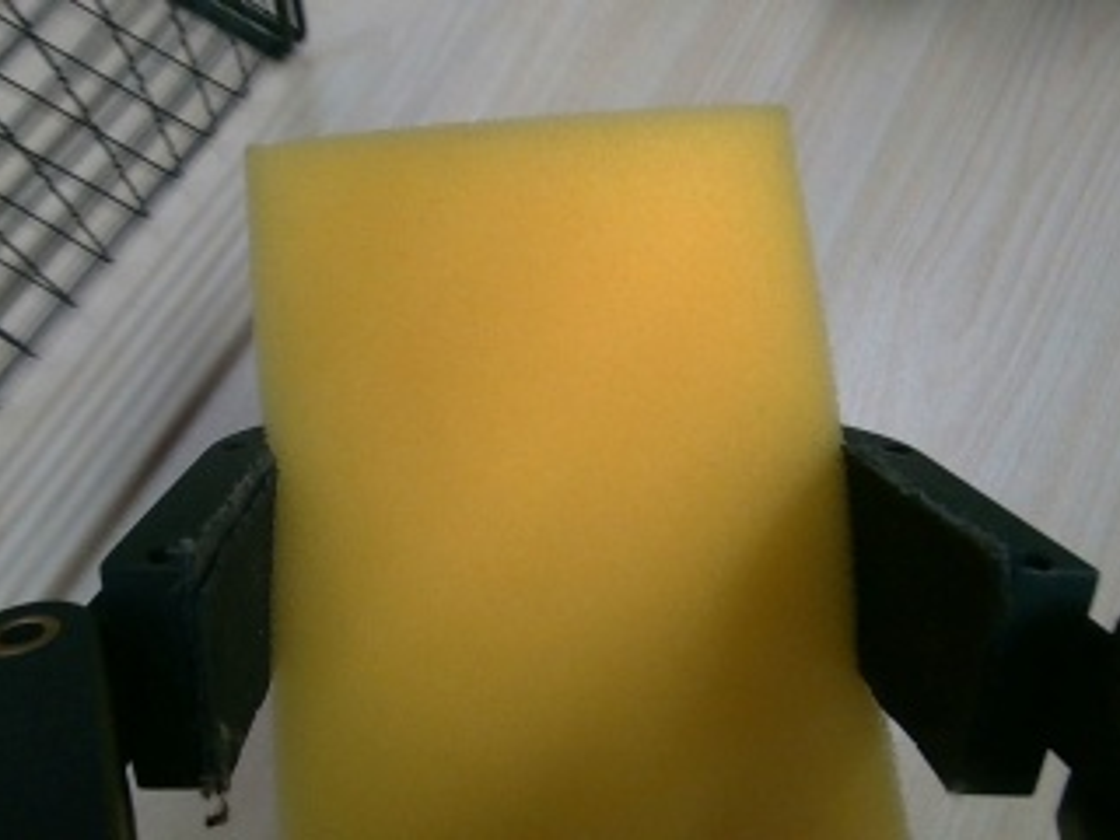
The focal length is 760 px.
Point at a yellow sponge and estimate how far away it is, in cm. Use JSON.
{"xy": [565, 673], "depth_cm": 7.7}
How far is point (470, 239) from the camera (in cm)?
7.9
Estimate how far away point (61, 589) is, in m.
0.156
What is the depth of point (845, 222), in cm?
19.3
